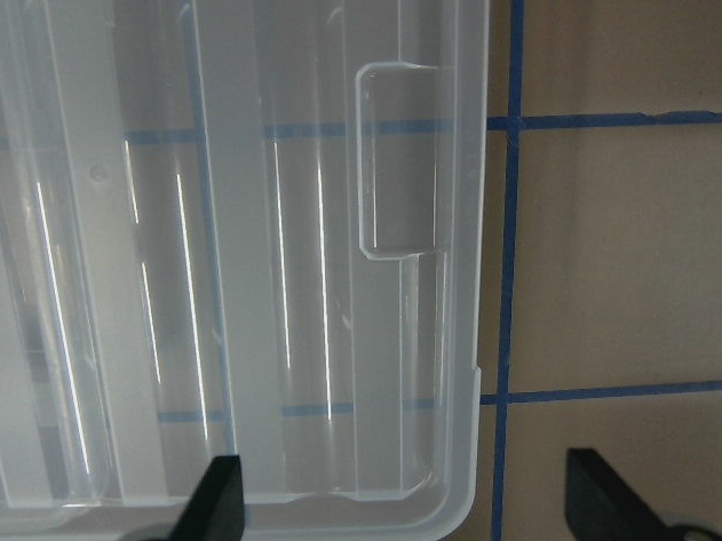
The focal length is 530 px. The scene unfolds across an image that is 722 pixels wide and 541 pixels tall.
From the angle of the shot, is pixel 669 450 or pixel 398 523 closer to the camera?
pixel 398 523

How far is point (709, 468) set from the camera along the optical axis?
506mm

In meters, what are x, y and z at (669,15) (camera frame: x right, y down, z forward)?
(0.235, -0.194, 0.396)

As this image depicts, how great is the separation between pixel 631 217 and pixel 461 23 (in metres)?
0.27

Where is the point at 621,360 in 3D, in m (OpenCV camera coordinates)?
(0.233, 0.081, 0.471)

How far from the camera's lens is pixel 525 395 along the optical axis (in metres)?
0.47

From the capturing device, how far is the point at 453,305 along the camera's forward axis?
269 mm

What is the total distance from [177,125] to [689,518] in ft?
1.96

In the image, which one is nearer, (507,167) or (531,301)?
(507,167)

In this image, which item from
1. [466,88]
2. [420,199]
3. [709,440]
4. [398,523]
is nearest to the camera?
[466,88]

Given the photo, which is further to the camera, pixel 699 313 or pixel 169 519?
pixel 699 313

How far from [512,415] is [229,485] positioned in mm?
396

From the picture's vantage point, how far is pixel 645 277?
45.1 cm

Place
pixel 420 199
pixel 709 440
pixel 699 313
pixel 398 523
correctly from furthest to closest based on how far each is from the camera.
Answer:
1. pixel 709 440
2. pixel 699 313
3. pixel 420 199
4. pixel 398 523

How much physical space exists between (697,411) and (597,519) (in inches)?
17.68

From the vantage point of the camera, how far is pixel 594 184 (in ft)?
1.40

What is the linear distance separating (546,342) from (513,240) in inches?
3.88

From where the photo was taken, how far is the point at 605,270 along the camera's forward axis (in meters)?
0.45

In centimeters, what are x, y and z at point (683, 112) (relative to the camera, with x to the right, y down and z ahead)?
(25.7, -12.6, 41.6)

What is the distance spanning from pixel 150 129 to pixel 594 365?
0.42 meters

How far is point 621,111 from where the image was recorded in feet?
1.36

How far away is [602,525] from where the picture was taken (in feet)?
0.41

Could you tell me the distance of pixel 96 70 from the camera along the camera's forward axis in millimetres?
368
